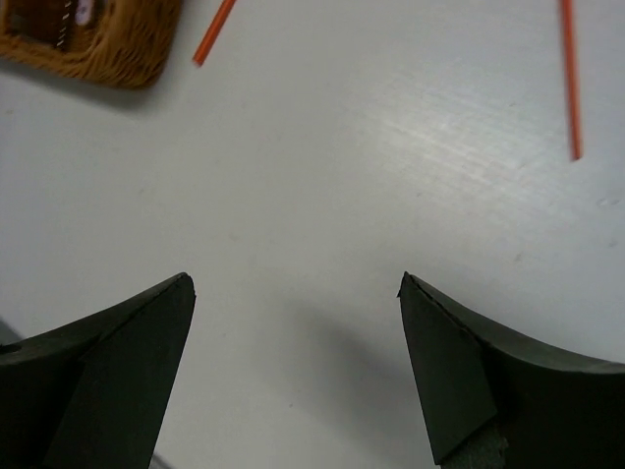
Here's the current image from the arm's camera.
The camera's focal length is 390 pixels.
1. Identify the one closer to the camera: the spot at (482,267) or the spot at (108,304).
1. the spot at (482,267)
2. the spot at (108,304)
1
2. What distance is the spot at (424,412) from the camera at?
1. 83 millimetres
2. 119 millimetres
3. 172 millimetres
2
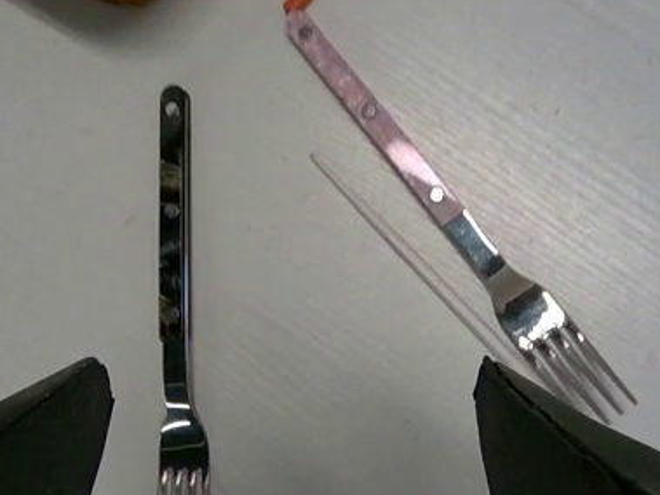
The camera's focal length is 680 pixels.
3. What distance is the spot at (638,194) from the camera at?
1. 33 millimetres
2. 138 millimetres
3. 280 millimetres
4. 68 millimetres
3
